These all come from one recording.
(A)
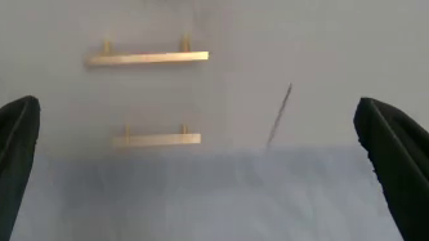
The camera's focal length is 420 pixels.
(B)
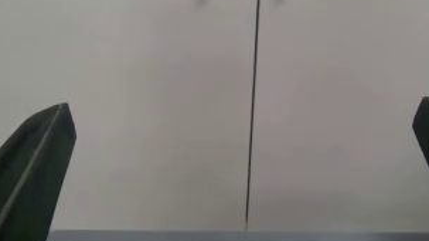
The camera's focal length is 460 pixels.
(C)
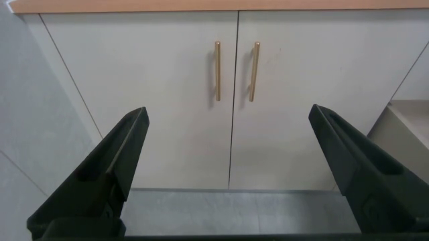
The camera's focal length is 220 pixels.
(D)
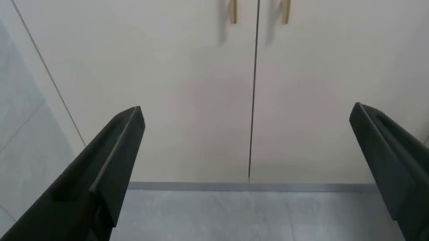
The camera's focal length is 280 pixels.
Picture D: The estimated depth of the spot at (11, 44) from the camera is 0.50 metres.
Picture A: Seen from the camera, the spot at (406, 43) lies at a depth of 0.55 metres.
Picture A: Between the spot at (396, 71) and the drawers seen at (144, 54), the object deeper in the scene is the spot at (396, 71).
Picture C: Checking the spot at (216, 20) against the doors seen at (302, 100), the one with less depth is the spot at (216, 20).
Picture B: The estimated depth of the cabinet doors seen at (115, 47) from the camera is 0.52 metres.
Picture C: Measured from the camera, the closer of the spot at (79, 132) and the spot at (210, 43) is the spot at (210, 43).
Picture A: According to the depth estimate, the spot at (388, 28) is 0.52 metres from the camera.
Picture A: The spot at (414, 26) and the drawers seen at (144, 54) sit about 0.32 metres from each other.
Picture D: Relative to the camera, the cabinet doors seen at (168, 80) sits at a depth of 0.54 metres.
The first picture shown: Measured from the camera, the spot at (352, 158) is 0.86 metres away.
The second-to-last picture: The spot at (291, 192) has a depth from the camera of 0.94 metres.
